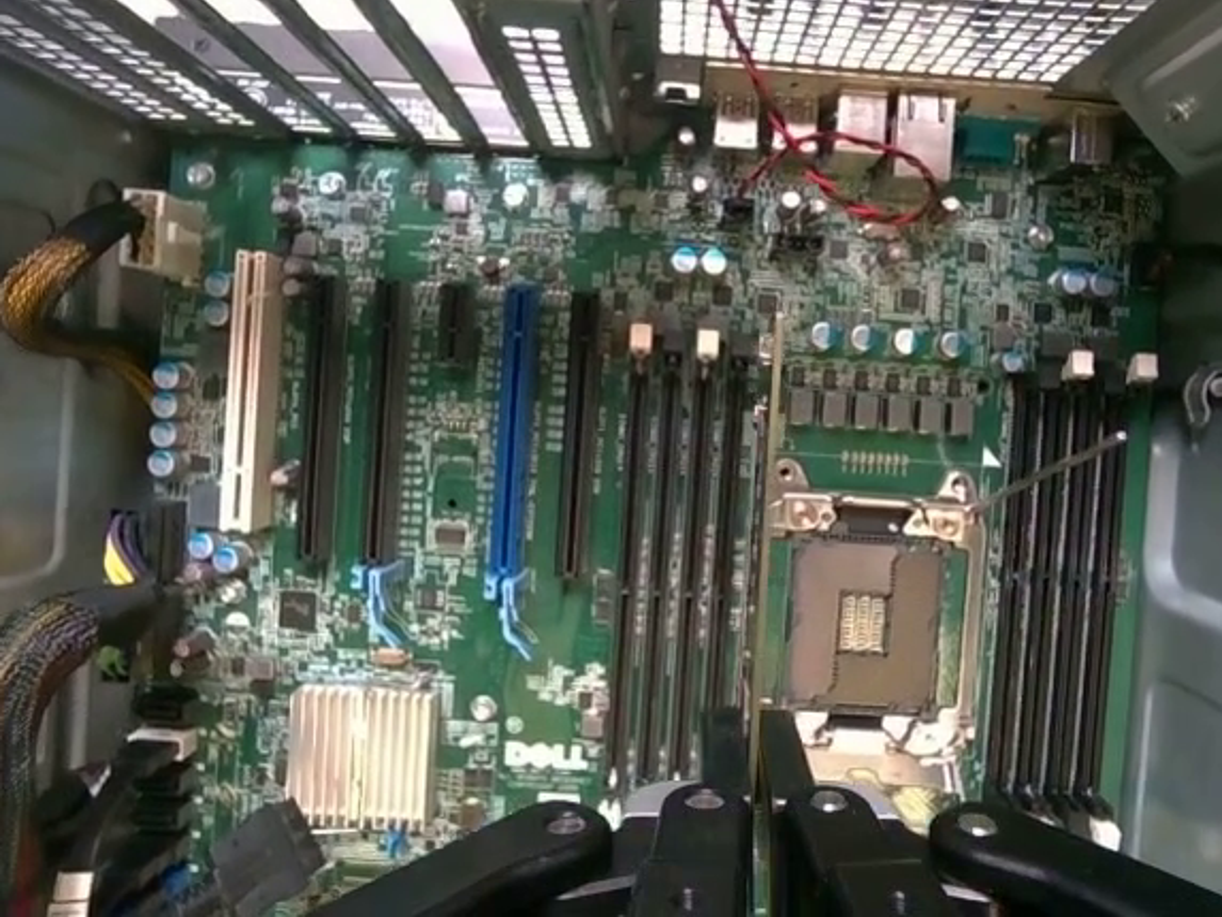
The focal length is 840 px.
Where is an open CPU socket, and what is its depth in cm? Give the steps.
Location: (864, 621)
Opposite edges: (788, 641), (978, 652)
Size in the image = sqrt((978 - 788)^2 + (652 - 641)^2) = 190 px
Physical size: about 6.3 cm
Depth = focal length * physical size / size in the image = 840 * 6.3 / 190 = 27.9 cm
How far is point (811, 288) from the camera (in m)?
0.273
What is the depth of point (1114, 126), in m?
0.250
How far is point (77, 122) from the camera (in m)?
0.235
